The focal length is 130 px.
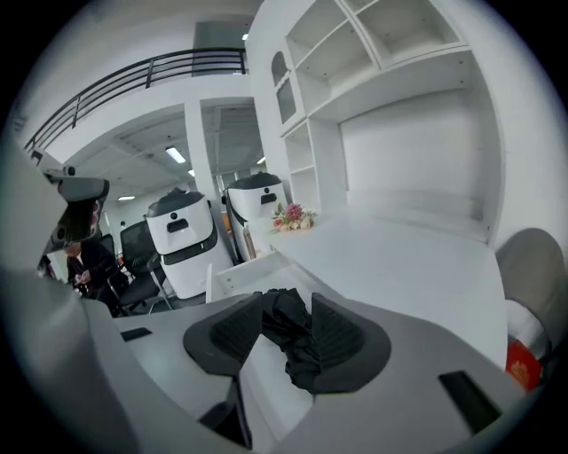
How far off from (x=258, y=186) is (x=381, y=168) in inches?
36.56

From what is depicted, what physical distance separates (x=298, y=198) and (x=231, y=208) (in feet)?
2.353

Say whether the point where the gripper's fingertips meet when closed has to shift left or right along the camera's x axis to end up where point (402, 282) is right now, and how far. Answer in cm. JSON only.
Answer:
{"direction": "right", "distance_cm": 20.9}

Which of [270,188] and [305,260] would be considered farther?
[270,188]

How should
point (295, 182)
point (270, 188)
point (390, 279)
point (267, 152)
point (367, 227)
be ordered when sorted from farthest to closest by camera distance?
point (267, 152) > point (270, 188) > point (295, 182) > point (367, 227) > point (390, 279)

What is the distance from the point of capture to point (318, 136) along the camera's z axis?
2.009 feet

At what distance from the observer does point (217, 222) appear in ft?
5.392

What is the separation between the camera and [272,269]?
0.483m

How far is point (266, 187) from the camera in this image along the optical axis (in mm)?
1182

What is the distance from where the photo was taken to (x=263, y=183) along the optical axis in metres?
1.164

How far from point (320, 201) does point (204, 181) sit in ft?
5.040

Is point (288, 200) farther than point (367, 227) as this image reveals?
Yes

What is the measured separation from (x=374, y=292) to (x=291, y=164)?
870 mm

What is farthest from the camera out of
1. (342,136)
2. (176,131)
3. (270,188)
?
(176,131)

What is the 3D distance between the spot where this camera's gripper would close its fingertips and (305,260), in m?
0.219

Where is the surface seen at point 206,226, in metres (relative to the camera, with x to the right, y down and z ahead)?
(-0.664, -0.007, 1.007)

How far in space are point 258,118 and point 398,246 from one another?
2155mm

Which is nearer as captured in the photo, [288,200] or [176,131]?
[288,200]

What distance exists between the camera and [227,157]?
4.079 metres

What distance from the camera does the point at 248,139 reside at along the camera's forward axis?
3.629m

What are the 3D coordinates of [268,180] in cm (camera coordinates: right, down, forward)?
(-17.1, -43.7, 119.8)

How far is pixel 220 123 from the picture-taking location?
2127 millimetres

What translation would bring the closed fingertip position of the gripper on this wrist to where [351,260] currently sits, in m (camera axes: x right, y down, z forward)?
(0.151, 0.021, 0.173)

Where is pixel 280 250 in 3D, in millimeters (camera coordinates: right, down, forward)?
(-20, 68, 389)

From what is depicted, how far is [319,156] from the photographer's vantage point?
25.17 inches

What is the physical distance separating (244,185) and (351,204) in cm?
86.2

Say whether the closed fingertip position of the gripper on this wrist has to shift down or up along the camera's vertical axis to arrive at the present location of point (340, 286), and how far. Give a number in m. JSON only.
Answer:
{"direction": "down", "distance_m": 0.052}
